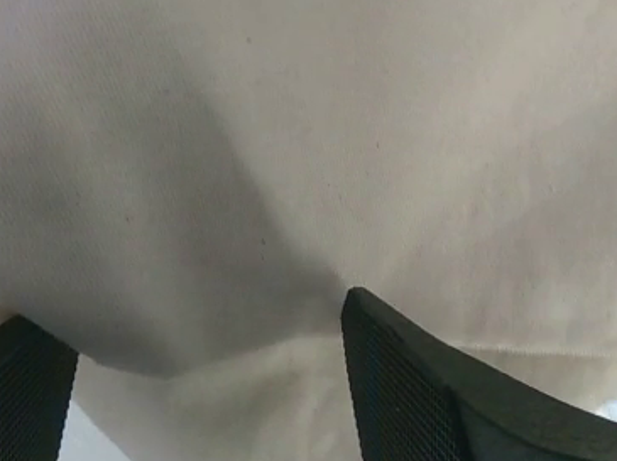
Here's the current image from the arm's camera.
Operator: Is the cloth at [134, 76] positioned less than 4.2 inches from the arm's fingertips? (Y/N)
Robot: Y.
